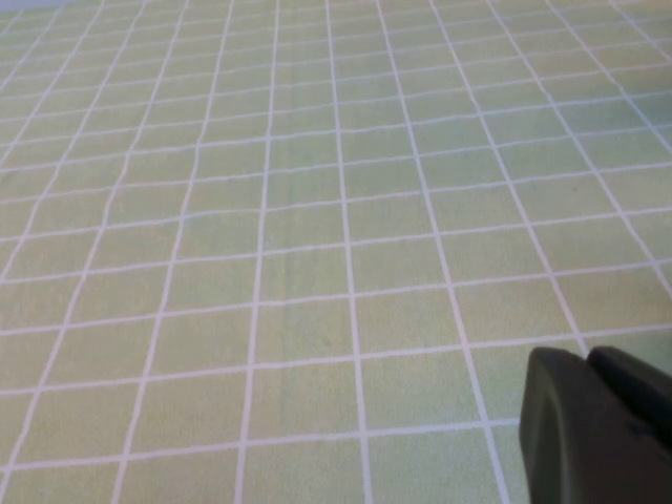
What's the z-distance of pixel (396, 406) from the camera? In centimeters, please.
25.3
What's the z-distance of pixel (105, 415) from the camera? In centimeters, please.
26.6
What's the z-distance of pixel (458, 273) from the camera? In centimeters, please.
30.5
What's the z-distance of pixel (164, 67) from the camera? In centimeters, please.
52.0
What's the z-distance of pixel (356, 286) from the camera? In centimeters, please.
30.6
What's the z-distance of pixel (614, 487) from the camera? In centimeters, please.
7.1
